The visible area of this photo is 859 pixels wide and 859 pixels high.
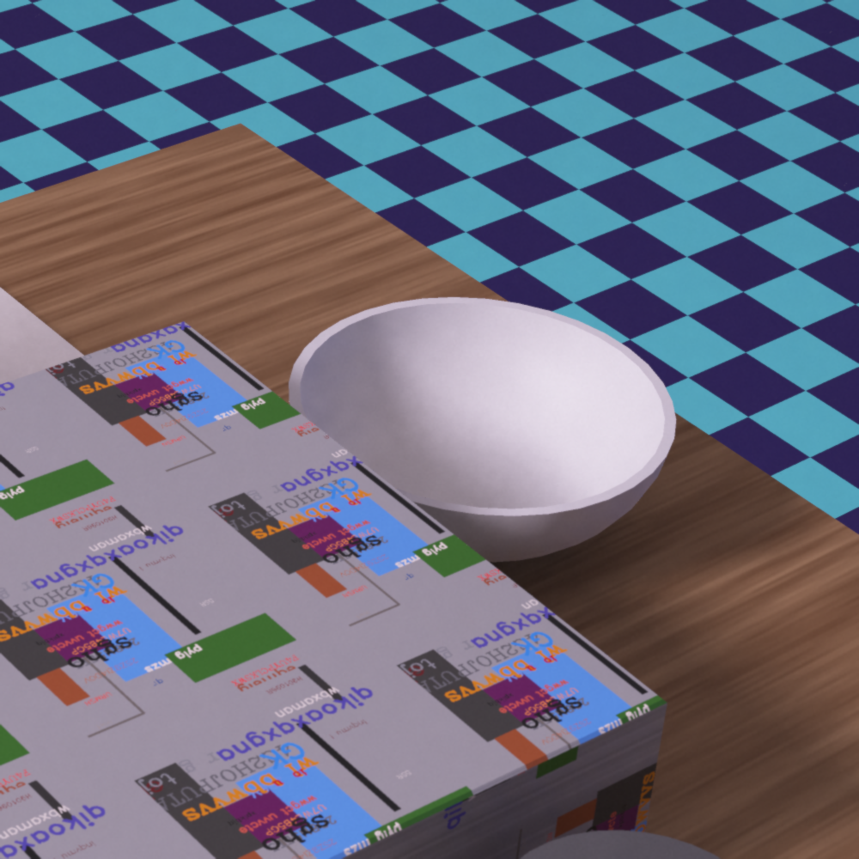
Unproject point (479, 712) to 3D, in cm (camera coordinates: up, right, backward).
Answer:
(-6.2, 1.1, -69.2)

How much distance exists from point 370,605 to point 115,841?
9.9 cm

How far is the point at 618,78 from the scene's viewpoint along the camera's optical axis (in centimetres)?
259.2

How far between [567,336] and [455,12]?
182.6 cm

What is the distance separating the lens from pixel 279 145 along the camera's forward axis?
8.033ft

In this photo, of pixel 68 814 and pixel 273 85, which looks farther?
pixel 273 85

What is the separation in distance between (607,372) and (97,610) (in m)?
0.202

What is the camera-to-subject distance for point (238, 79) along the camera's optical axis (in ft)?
8.302

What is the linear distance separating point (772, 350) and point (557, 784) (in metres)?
1.599

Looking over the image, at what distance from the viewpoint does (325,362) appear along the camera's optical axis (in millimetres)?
848

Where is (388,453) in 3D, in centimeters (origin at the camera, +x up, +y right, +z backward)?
(-0.7, -1.1, -85.7)

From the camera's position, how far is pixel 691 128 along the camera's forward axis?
2533mm

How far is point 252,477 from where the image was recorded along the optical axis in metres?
0.758

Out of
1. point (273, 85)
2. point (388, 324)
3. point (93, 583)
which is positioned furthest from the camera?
point (273, 85)

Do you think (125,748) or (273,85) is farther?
(273,85)

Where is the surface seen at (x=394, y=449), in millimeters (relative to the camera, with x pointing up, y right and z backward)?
(-5, -9, -859)

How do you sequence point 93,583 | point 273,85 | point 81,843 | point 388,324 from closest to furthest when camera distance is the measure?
point 81,843, point 93,583, point 388,324, point 273,85

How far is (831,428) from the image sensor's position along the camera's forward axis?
7.194 ft

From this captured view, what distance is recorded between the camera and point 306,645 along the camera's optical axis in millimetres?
706

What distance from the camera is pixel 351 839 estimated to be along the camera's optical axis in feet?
2.147

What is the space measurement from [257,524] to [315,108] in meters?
1.782

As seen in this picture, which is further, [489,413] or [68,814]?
[489,413]

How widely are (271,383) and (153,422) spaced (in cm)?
11.9
